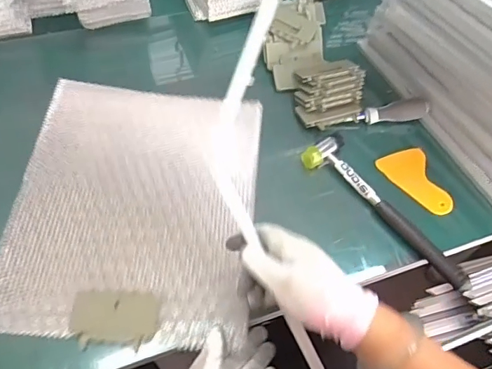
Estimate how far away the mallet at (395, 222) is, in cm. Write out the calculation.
Edges: (322, 139), (462, 292)
Physical size ≈ 25.5 cm
Apparent size = √((462 - 322)² + (292 - 139)²) = 207 px
Focal length ≈ 470 px
Distance from the camera = focal length · physical size / apparent size = 470 · 25.5 / 207 = 57.9 cm
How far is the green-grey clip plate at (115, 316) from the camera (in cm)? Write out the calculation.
Edges: (70, 315), (159, 322)
Physical size ≈ 9.2 cm
Apparent size = √((159 - 70)² + (322 - 315)²) = 89 px
Distance from the camera = focal length · physical size / apparent size = 470 · 9.2 / 89 = 48.6 cm
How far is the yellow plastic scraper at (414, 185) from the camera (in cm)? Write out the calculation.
Edges: (390, 153), (451, 212)
Physical size ≈ 11.0 cm
Apparent size = √((451 - 390)² + (212 - 153)²) = 85 px
Distance from the camera = focal length · physical size / apparent size = 470 · 11.0 / 85 = 60.8 cm
